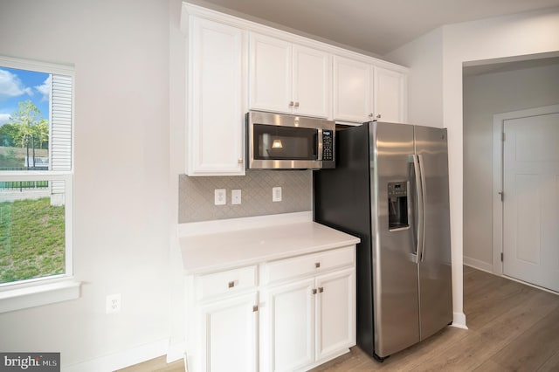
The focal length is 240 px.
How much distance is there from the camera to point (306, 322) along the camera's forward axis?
62.5 inches

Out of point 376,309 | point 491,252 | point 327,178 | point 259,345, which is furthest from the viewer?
point 491,252

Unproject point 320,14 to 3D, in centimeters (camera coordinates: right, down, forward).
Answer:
(35, -148, 207)

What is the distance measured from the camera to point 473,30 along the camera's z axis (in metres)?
2.16

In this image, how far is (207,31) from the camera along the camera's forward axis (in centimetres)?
158

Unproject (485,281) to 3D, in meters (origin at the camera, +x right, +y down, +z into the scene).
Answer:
(2.59, 1.20, 3.02)

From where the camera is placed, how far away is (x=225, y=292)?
1344mm

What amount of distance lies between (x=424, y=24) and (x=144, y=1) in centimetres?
236

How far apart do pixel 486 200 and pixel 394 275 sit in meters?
2.54

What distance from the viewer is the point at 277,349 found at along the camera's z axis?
58.8 inches

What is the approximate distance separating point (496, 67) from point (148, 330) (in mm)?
4634

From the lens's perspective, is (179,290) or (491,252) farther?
(491,252)

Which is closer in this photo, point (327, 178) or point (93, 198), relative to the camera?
point (93, 198)

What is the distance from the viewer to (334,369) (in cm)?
169

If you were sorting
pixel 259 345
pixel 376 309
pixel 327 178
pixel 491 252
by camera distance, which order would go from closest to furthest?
1. pixel 259 345
2. pixel 376 309
3. pixel 327 178
4. pixel 491 252

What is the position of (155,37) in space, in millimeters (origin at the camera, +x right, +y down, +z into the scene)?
(-928, -1112, 1802)

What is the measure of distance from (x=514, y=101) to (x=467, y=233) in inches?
72.3

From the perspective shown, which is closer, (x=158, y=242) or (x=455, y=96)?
(x=158, y=242)

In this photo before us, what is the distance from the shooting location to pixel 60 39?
5.12 feet

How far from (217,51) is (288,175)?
1.13 metres

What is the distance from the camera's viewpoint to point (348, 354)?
72.2 inches

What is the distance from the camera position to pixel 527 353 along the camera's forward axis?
6.01ft

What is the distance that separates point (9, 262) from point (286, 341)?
1.84 meters
